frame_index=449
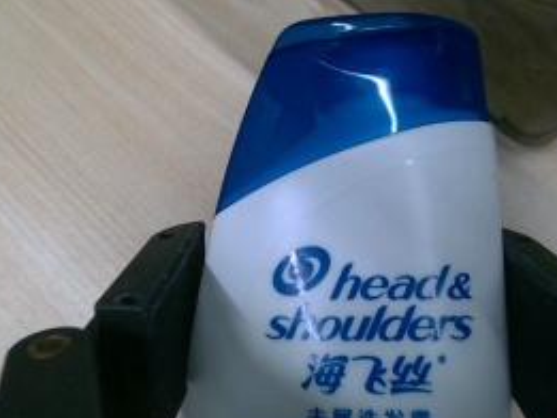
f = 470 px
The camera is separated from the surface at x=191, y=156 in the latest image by 0.122 m.
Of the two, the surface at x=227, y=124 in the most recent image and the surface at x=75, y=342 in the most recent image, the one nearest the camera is the surface at x=75, y=342 in the most recent image.
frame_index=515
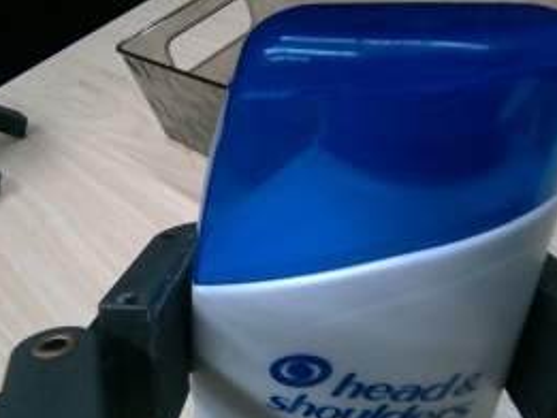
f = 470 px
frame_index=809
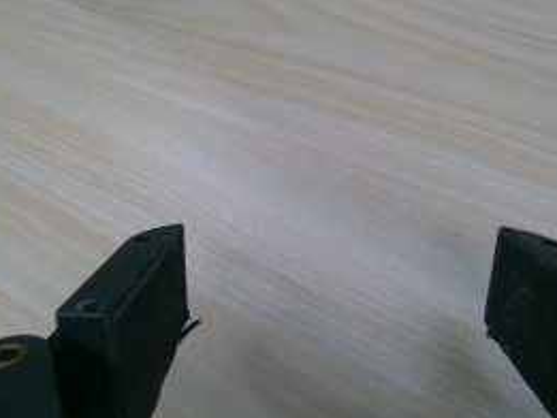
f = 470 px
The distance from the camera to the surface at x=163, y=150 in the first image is 0.123 m.
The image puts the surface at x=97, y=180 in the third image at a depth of 0.150 m.
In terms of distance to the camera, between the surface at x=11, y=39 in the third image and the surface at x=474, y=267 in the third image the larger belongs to the surface at x=11, y=39 in the third image.
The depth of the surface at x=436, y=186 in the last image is 0.137 m.
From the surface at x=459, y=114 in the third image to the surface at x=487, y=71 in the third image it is 0.022 m.
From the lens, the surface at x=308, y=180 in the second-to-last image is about 0.061 m away.
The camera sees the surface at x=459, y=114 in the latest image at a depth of 0.150 m.
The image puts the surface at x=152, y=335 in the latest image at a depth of 0.078 m.
